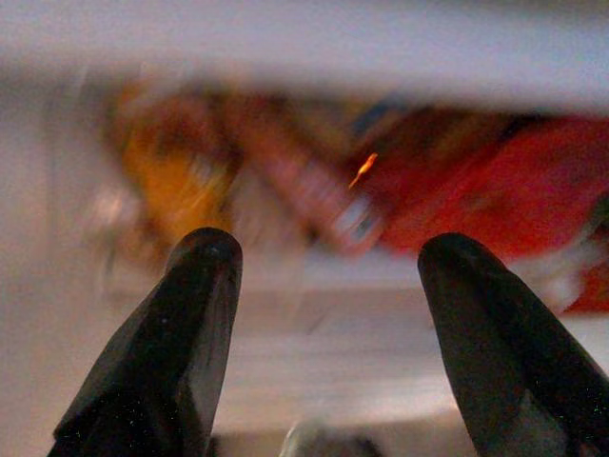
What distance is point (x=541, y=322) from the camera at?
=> 6.7 cm
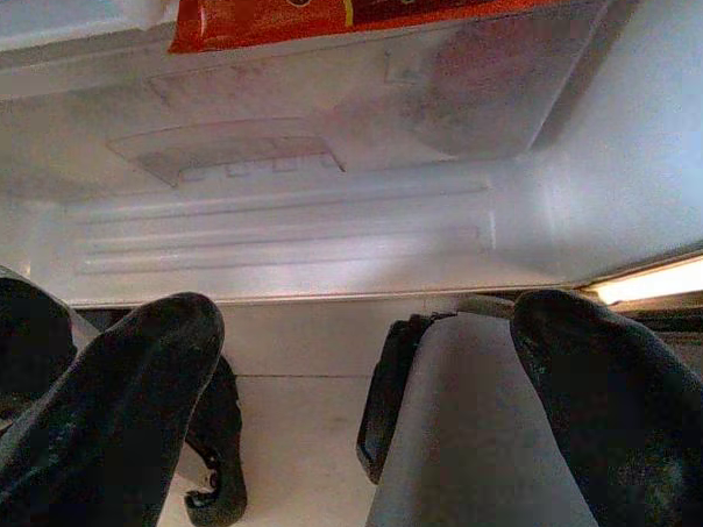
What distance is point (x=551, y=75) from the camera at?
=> 30.6 cm
